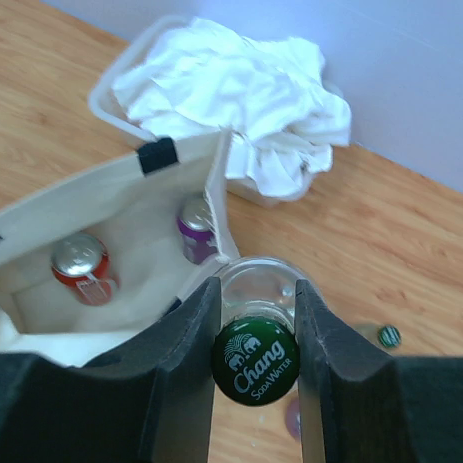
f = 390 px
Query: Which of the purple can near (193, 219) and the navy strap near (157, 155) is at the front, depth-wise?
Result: The navy strap
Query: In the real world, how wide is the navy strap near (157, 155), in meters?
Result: About 0.036 meters
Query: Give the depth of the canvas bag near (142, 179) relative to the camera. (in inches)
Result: About 15.3 inches
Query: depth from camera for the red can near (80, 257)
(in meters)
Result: About 0.447 meters
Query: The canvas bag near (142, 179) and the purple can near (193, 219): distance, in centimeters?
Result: About 12.1 centimeters
